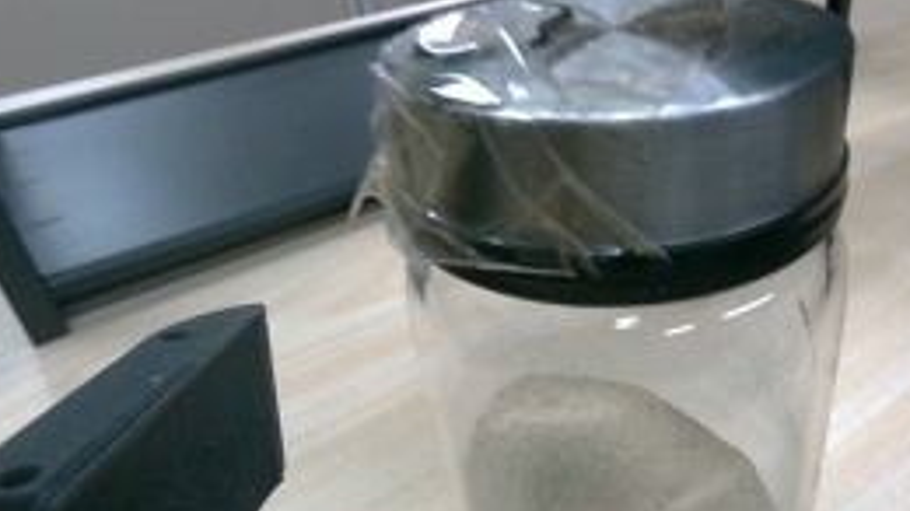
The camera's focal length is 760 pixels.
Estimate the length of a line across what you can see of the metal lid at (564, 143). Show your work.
Actual size ≈ 4.8 cm
Opposite edges: (383, 143), (841, 143)
Size in pixels = 841 − 383 = 458 px
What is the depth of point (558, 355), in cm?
8.1
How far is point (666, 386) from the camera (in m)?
0.08
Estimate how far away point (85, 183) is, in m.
0.30
